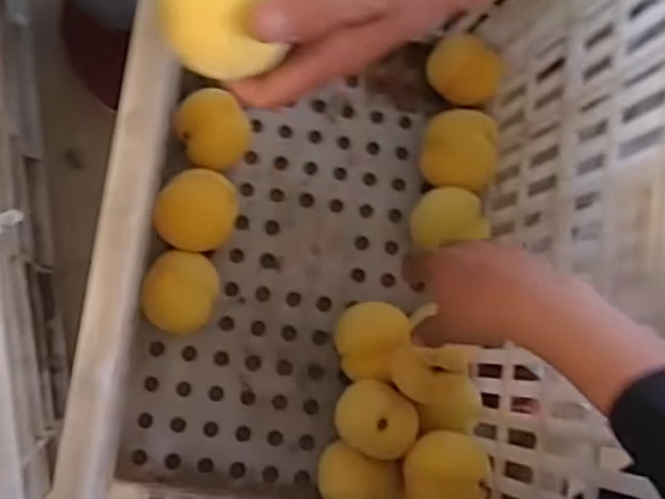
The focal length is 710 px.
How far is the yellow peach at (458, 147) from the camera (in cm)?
67.7
